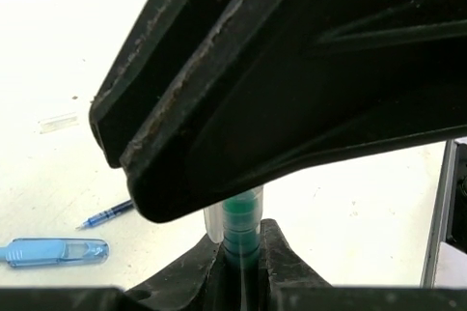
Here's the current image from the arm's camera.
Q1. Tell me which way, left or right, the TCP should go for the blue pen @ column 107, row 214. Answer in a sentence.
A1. The blue pen @ column 107, row 214 lies to the gripper's left.

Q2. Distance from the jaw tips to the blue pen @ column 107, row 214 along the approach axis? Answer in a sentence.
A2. The approach depth from the fingertips to the blue pen @ column 107, row 214 is about 14.1 cm.

